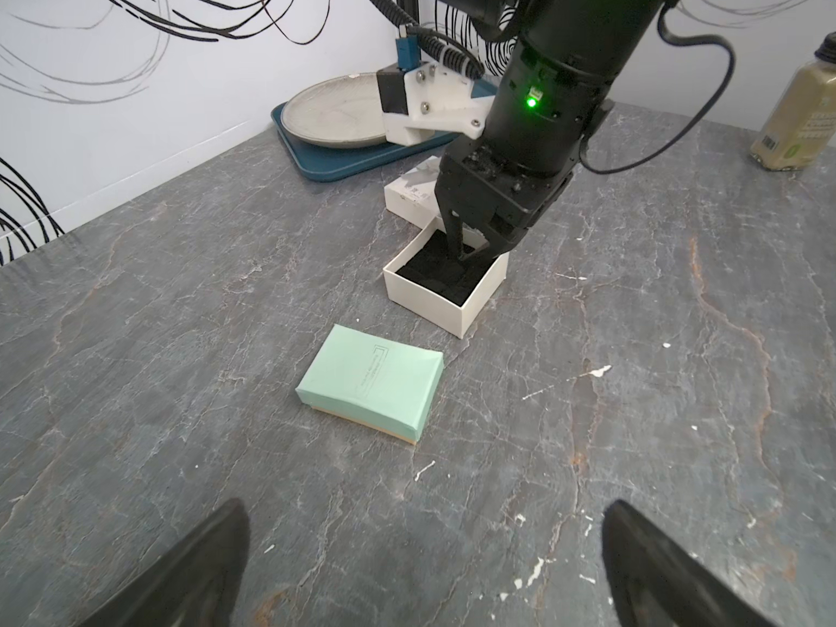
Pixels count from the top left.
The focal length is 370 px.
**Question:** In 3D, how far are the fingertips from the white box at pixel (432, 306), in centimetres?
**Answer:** The fingertips are 18.8 centimetres from the white box at pixel (432, 306).

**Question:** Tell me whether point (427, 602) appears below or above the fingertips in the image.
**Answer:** In the image, point (427, 602) is below the fingertips.

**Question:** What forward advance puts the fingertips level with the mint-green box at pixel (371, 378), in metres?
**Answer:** Estimated 0.120 metres.

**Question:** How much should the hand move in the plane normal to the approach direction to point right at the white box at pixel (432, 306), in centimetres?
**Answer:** The alignment correction needed for the white box at pixel (432, 306) in gripper coordinates is 0.4 centimetres right and 3.9 centimetres down.

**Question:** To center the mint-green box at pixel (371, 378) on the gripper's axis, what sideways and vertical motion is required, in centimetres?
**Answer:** The alignment correction needed for the mint-green box at pixel (371, 378) in gripper coordinates is 3.5 centimetres left and 5.4 centimetres down.

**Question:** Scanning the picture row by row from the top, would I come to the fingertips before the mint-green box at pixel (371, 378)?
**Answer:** No.

